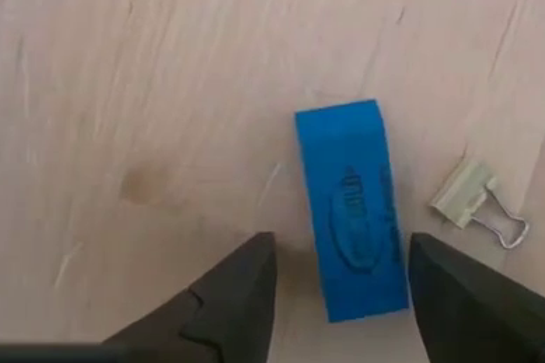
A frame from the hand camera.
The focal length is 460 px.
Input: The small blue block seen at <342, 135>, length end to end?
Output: ~47 mm
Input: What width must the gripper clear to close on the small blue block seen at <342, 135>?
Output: ~18 mm
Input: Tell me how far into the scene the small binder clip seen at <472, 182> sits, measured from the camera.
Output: ~109 mm
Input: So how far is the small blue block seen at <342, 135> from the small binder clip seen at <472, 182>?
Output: ~35 mm
